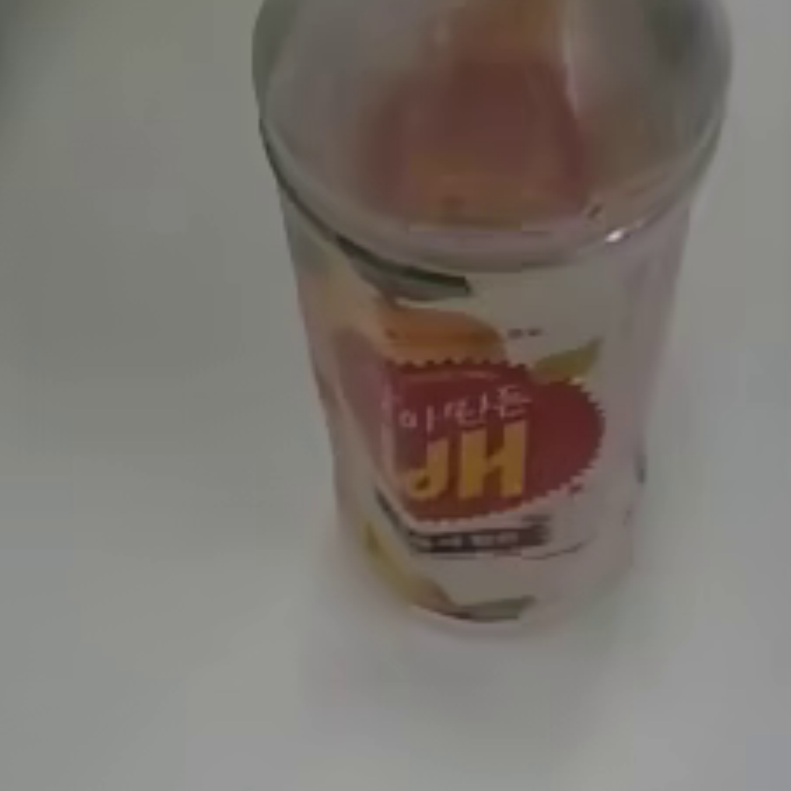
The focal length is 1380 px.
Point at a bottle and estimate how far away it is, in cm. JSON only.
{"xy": [491, 99], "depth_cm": 17.3}
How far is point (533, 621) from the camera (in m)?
0.299
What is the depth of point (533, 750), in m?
0.291
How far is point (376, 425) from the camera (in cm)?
24.1
